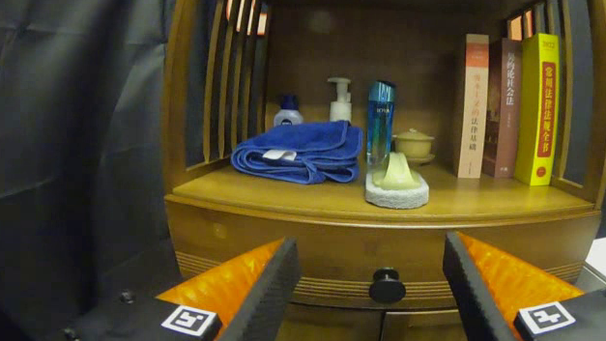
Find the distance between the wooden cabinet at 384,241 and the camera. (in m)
0.327 m

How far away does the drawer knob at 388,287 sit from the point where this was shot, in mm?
303 mm

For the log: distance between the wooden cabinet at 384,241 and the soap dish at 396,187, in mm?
72 mm

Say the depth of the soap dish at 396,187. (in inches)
13.7 in

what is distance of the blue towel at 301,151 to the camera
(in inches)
18.5 in

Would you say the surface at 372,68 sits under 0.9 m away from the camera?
Yes

